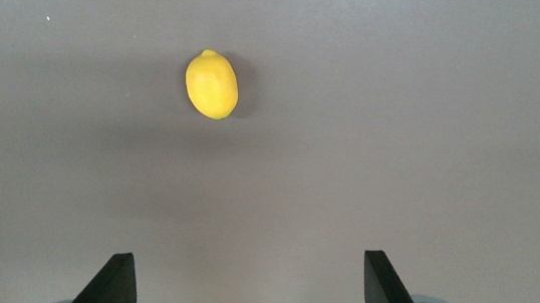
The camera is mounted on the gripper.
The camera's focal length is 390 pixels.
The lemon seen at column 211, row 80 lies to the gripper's left.
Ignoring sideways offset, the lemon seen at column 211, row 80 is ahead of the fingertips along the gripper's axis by 33 centimetres.
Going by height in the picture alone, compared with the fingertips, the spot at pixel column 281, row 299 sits lower.
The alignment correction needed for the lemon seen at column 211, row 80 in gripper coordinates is 7 centimetres left and 7 centimetres up.
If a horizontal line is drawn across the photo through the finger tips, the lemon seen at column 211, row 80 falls above it.
